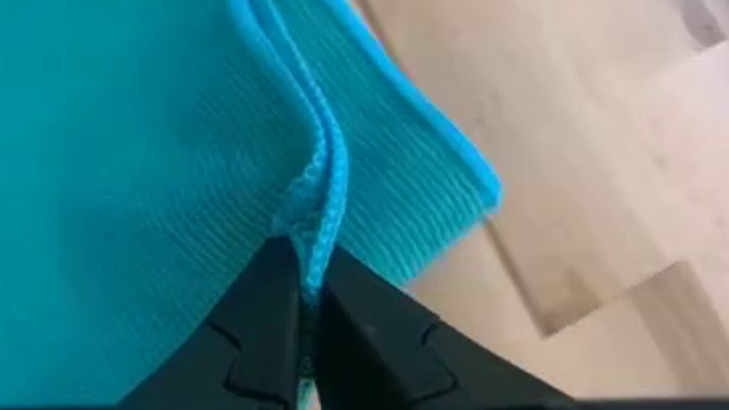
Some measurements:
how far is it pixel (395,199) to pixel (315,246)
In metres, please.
0.054m.
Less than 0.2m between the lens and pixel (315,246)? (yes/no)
Yes.
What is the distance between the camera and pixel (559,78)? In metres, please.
0.179m.
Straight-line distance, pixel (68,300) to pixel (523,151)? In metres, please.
0.118m.
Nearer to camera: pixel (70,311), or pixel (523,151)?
Pixel (70,311).
